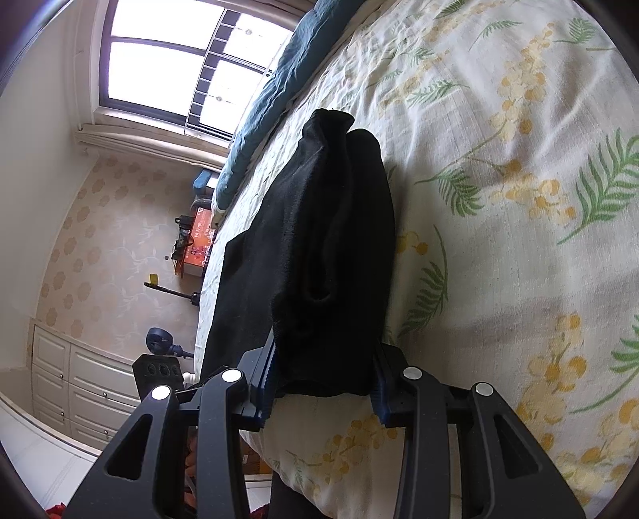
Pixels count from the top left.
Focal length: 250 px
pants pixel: (319, 239)
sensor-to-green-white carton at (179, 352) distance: Not found.
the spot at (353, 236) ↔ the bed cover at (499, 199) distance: 0.072 m.
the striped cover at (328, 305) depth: Not in frame.
